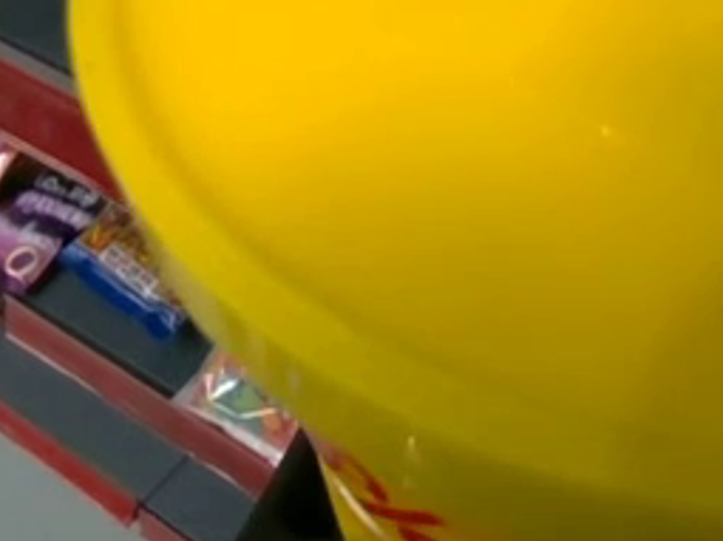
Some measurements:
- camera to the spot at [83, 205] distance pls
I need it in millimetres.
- 993 mm
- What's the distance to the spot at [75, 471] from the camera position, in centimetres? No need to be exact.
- 134 cm
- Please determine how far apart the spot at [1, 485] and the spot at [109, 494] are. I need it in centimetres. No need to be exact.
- 21 cm
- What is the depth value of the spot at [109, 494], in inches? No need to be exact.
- 51 in
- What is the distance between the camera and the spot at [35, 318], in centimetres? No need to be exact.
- 94 cm
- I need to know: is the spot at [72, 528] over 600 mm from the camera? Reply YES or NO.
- YES
